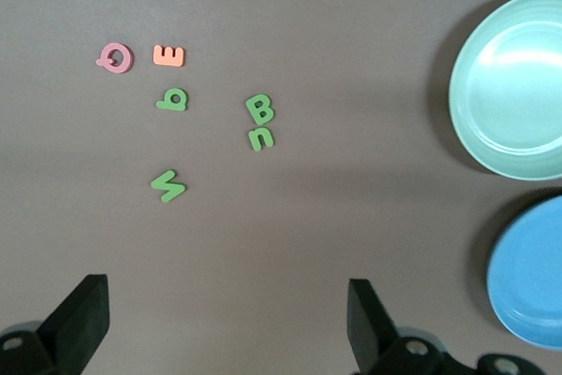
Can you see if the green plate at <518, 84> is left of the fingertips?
no
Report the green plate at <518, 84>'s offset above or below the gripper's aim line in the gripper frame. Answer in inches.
Move 4.0in up.
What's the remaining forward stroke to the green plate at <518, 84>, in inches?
Looks like 11.2in.
